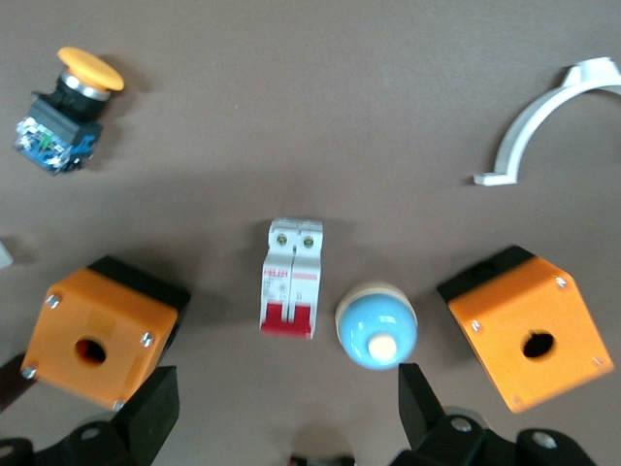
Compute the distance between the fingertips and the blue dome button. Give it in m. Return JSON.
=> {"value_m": 0.118}
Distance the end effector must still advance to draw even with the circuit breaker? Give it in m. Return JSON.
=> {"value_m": 0.072}
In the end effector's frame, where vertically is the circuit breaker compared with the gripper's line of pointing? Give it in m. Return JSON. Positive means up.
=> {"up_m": 0.025}
